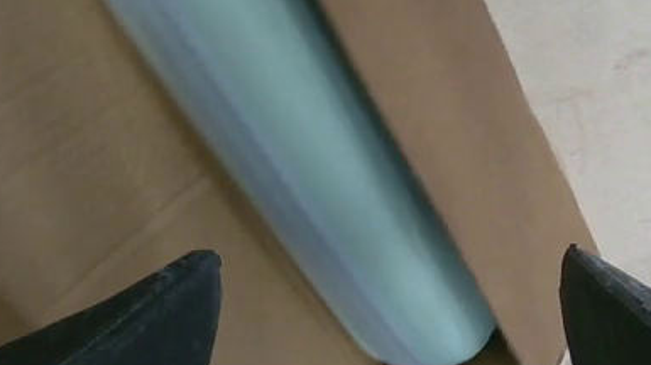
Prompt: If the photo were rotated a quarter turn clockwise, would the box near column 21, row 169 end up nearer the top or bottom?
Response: top

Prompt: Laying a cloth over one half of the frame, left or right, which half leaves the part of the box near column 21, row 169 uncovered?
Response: right

